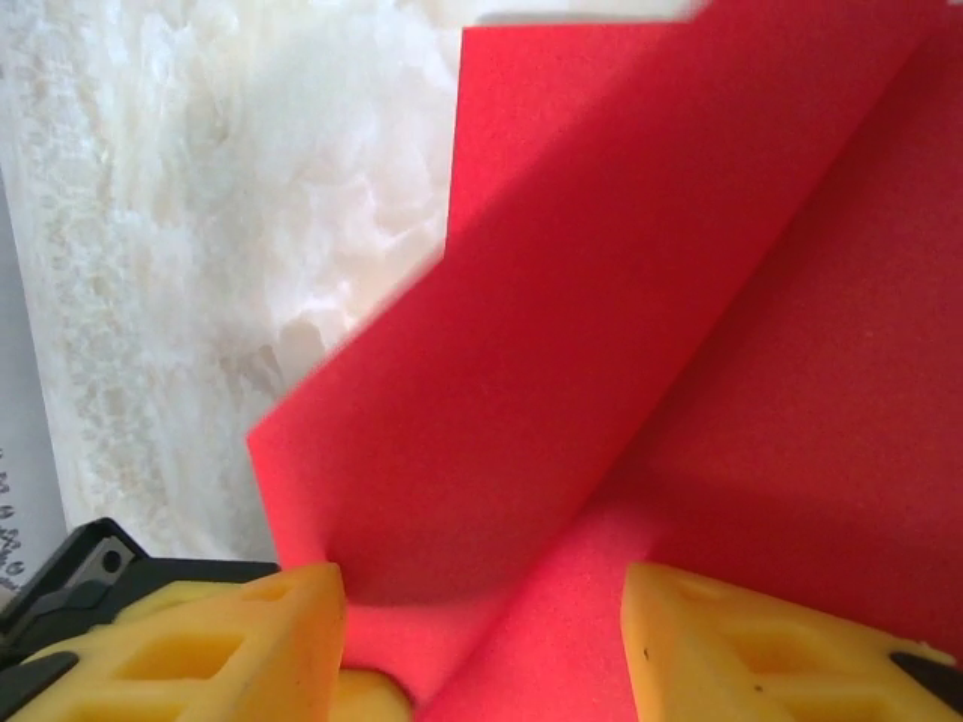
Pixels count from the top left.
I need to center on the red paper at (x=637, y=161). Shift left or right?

I'm going with right.

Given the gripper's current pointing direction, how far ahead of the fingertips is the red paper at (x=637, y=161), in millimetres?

The red paper at (x=637, y=161) is 9 mm ahead.

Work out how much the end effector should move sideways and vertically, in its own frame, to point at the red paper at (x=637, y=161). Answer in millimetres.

Move 19 mm to the right and 63 mm up.

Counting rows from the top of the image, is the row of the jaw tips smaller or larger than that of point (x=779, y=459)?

The row number is larger for the jaw tips.

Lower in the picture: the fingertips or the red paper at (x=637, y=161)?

The fingertips are lower in the picture.

